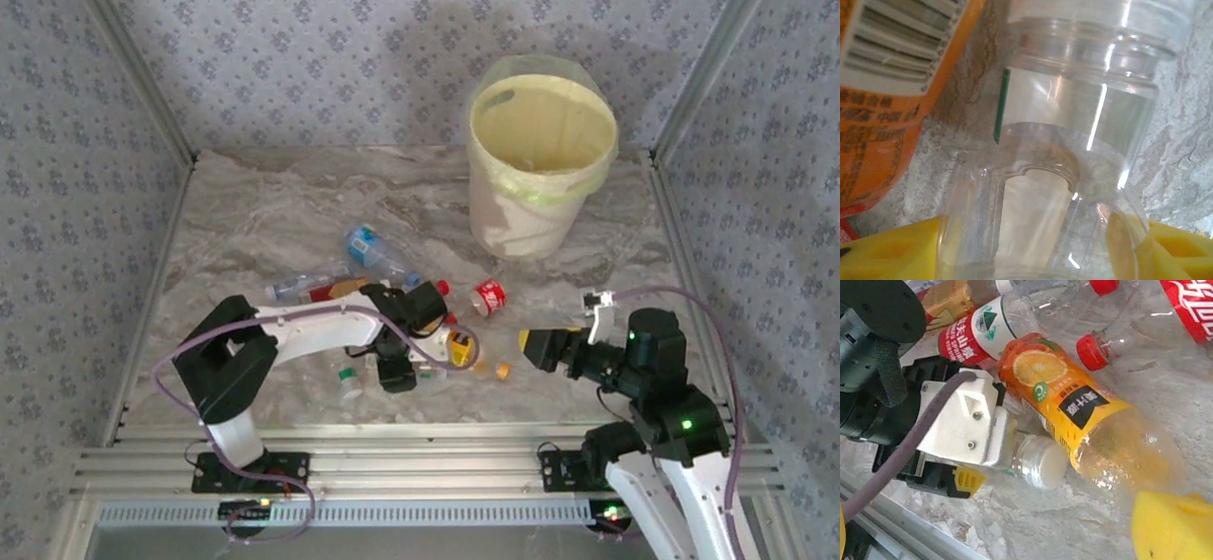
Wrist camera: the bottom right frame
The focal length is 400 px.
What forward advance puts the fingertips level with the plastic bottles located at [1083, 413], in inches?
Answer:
Approx. 6.4 inches.
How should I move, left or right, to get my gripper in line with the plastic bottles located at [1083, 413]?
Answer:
Right.
